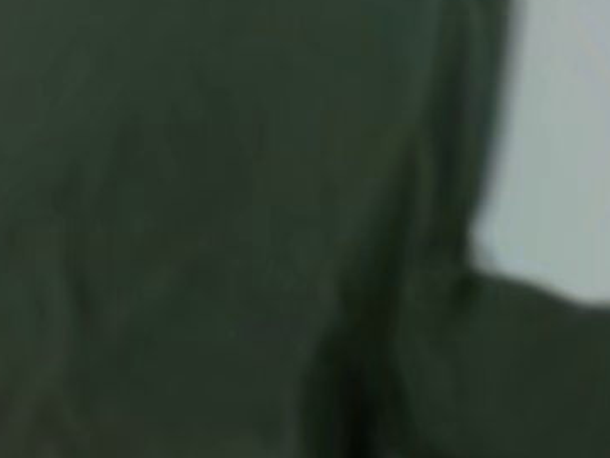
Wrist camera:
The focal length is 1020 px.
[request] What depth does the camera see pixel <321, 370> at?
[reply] 372 millimeters
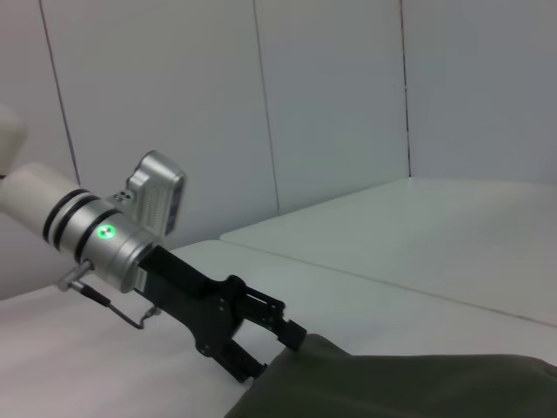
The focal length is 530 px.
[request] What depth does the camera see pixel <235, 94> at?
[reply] 1035 millimeters
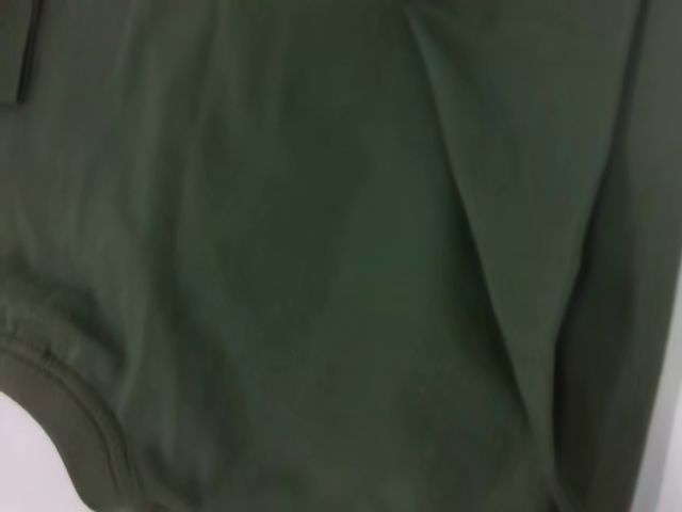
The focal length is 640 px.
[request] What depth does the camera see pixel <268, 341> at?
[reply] 243 millimeters
